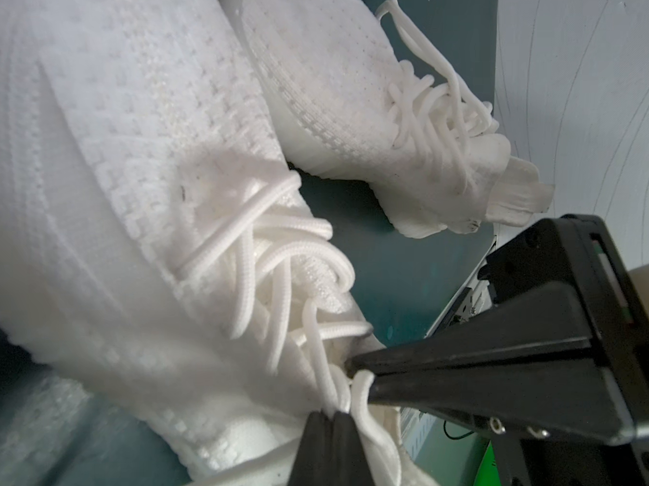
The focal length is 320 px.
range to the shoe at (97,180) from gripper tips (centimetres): 9
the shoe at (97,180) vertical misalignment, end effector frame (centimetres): up by 7
